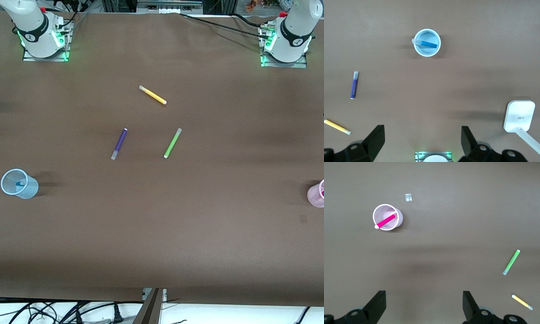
How far away from the fingertips is the blue marker at 427,44? Tell me briefly.
Answer:
The gap between the jaw tips and the blue marker at 427,44 is about 35.6 centimetres.
